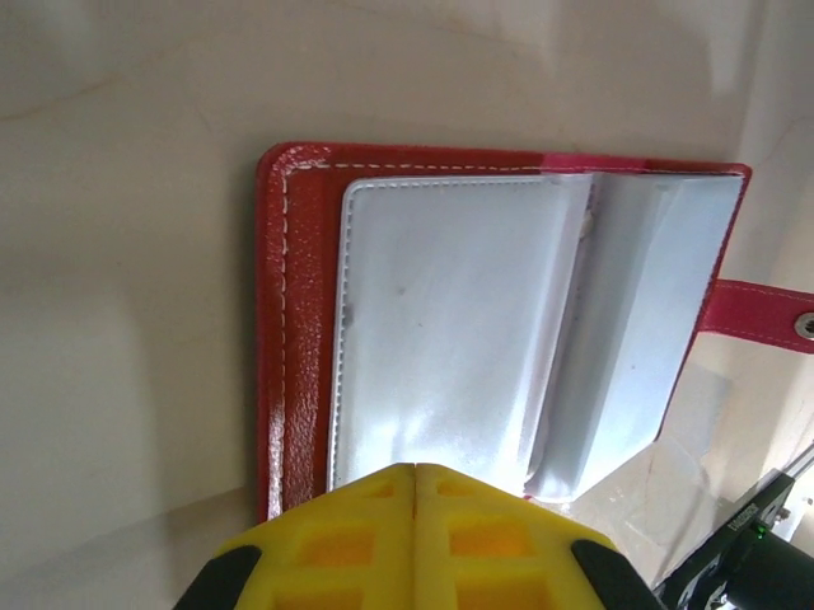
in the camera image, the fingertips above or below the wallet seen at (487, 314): below
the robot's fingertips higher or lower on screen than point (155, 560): higher
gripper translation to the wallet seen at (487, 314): 14 millimetres right, 27 millimetres up and 20 millimetres forward
